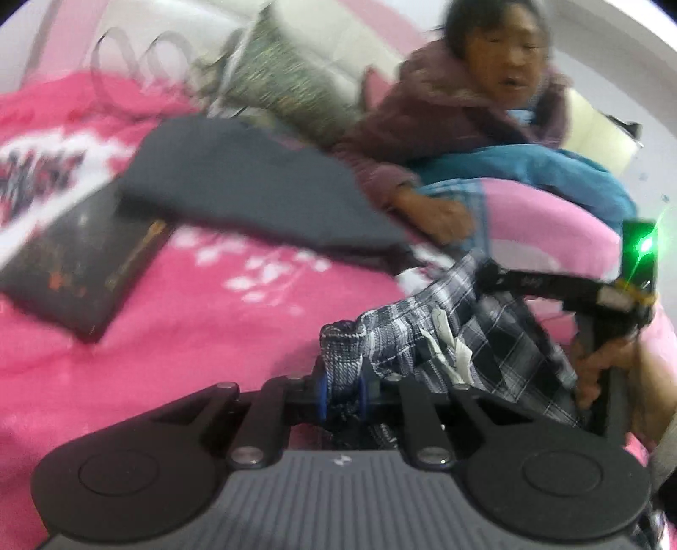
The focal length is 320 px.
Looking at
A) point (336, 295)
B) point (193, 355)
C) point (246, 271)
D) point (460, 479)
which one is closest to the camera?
point (460, 479)

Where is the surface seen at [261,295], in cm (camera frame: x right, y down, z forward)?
(-5.3, 0.6, 20.2)

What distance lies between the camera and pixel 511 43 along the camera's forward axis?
34.7 centimetres

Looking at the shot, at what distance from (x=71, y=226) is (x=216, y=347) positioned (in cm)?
11.9

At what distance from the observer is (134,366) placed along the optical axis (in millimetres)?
114

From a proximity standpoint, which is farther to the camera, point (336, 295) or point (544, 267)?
point (544, 267)

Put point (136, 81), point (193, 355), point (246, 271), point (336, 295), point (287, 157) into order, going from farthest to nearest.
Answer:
point (136, 81)
point (287, 157)
point (336, 295)
point (246, 271)
point (193, 355)

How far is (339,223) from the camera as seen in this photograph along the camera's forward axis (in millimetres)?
306

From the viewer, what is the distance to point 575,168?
447 millimetres

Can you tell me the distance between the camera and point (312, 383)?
0.345ft

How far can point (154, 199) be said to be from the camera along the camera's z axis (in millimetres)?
191

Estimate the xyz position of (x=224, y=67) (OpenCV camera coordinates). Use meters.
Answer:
(-0.236, -0.432, 0.491)

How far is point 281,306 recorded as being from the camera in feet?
0.673

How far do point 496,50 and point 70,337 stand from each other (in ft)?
1.975

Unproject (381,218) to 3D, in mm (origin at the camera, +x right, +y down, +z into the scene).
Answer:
(43, -76, 352)

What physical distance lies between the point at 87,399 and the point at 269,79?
0.586m

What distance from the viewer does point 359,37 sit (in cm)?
76.2

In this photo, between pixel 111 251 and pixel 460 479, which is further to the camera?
pixel 111 251

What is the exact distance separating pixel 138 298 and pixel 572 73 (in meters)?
2.948

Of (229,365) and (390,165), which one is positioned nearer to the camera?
(229,365)

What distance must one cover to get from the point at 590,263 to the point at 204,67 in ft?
2.768

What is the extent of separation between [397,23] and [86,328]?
118.7 centimetres

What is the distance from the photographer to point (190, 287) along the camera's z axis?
0.171m
